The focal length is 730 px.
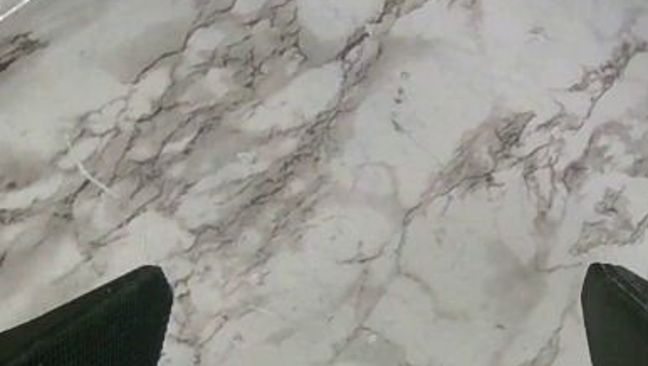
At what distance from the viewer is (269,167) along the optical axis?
0.418 metres

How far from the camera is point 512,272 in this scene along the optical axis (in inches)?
17.96

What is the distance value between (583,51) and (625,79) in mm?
43

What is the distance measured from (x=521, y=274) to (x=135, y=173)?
0.243m

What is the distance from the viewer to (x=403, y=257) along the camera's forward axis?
1.417ft

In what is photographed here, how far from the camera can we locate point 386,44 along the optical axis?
1.541 feet

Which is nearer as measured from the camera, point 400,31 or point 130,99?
point 130,99

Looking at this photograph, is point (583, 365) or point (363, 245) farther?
point (583, 365)

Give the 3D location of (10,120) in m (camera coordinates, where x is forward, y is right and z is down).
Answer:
(0.377, -0.152, -0.031)

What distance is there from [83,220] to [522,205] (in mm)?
269

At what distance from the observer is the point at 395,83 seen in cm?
46.4

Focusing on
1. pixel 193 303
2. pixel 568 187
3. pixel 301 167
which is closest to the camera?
pixel 193 303

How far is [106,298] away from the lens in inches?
4.91

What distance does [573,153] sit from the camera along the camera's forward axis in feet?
1.648

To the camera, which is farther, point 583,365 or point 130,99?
point 583,365

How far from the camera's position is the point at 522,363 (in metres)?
0.441

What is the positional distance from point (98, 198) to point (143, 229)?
27mm

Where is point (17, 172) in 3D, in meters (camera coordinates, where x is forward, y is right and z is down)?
(0.372, -0.147, -0.005)

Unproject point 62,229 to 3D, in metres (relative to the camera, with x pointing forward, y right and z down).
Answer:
(0.371, -0.126, 0.023)

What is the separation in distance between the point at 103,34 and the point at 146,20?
0.98 inches

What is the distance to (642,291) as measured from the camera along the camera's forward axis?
0.387 ft

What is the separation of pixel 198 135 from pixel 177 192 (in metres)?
0.035

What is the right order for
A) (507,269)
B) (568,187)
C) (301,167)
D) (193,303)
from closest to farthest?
(193,303), (301,167), (507,269), (568,187)
